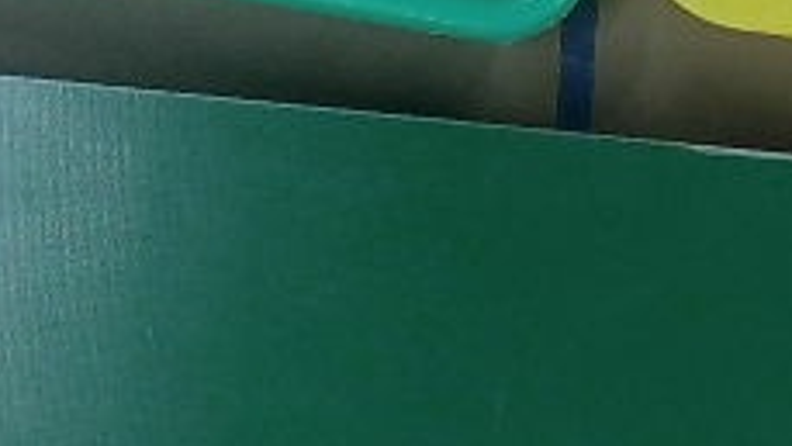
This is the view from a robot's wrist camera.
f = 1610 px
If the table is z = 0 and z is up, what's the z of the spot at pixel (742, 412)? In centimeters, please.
6.9

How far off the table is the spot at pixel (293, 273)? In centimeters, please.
6.8

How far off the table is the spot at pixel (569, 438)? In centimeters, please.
6.9

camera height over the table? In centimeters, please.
47.9

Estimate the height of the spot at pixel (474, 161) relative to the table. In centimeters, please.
6.9

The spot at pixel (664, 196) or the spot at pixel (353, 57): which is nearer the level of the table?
spot at pixel (353, 57)

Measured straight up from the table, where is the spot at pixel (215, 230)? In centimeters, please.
6.7

